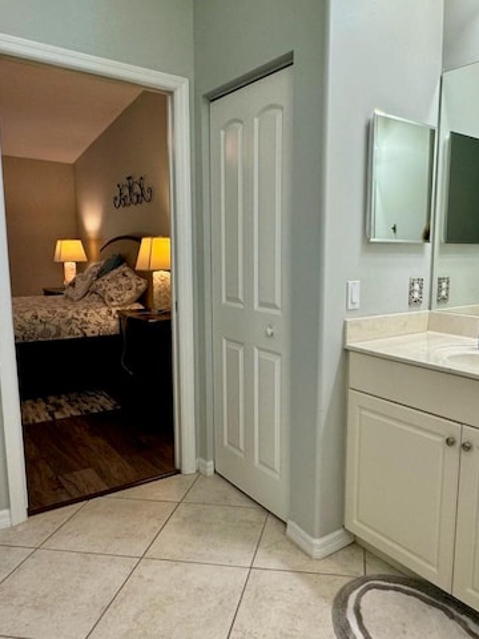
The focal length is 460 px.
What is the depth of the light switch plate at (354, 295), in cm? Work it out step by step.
Edge pixels: (353, 280), (353, 310)
True size ~ 11.8 cm
Size in the image = 310 - 280 = 30 px
Distance from the camera = focal length * true size / size in the image = 460 * 11.8 / 30 = 180.9 cm
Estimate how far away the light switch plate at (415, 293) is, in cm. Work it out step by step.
Edge pixels: (416, 277), (415, 307)
True size ~ 13.3 cm
Size in the image = sqrt((416 - 415)**2 + (307 - 277)**2) = 30 px
Distance from the camera = focal length * true size / size in the image = 460 * 13.3 / 30 = 203.9 cm
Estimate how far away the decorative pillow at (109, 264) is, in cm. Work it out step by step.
Edge pixels: (96, 276), (124, 256)
True size ~ 36.1 cm
Size in the image = sqrt((124 - 96)**2 + (276 - 256)**2) = 34 px
Distance from the camera = focal length * true size / size in the image = 460 * 36.1 / 34 = 488.4 cm
